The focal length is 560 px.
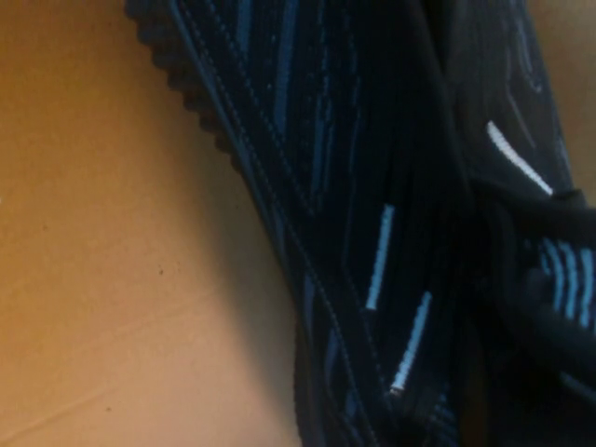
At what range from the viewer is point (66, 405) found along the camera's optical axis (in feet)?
0.663

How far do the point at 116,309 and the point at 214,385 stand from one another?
0.164 feet

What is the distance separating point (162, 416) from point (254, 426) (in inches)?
1.55

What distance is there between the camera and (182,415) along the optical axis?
220 mm

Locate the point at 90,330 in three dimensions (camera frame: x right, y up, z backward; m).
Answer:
(-0.073, -0.037, -0.206)

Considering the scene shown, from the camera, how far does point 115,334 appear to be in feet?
0.689

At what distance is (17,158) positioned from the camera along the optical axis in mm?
197

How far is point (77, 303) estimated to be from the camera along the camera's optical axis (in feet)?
0.671

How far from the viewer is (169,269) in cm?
21.9

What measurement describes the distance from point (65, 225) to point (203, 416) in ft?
0.299

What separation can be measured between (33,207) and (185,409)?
9.5cm

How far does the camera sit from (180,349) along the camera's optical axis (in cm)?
22.0

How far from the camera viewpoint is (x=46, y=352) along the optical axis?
0.200 metres

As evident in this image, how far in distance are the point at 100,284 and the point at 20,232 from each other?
0.033 metres

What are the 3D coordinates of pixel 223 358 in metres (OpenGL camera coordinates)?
(-0.027, -0.053, -0.228)

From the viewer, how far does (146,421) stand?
0.701 ft

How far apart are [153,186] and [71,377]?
0.076m

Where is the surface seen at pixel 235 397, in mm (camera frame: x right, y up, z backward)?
(-22, -68, -230)
